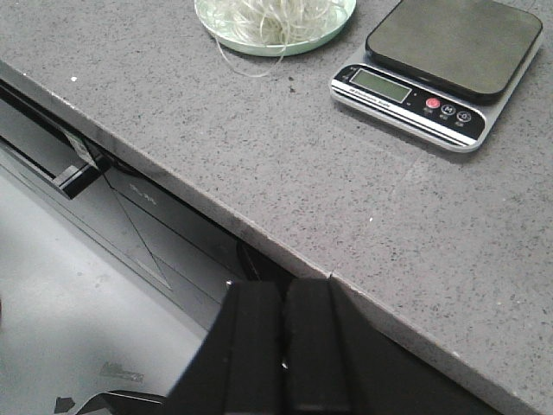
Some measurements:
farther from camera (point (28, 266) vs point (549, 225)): point (28, 266)
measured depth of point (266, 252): 36 centimeters
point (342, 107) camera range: 42 centimeters
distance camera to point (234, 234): 38 centimeters
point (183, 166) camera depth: 38 centimeters
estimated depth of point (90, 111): 42 centimeters
